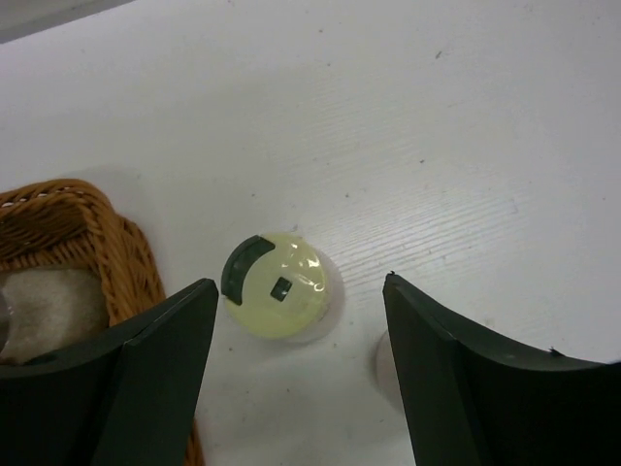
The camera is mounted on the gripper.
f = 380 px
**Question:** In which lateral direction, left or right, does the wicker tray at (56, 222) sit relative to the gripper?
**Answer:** Left!

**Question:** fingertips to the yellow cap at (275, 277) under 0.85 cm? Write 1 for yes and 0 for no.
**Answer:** 0

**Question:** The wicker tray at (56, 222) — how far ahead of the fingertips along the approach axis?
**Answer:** Still 9.2 cm.

